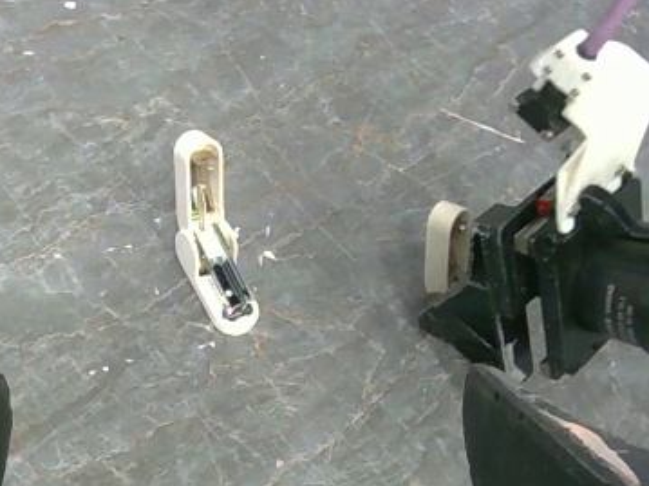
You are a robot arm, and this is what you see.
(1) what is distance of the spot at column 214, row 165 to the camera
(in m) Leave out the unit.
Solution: 0.420
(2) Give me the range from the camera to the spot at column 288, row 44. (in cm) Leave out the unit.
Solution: 57.7
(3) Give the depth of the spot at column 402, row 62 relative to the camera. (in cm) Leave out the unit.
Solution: 61.0
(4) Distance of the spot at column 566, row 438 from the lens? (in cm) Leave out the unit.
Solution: 10.7
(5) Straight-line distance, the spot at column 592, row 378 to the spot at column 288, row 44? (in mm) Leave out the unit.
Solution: 309
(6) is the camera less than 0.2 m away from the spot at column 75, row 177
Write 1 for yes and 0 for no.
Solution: 0
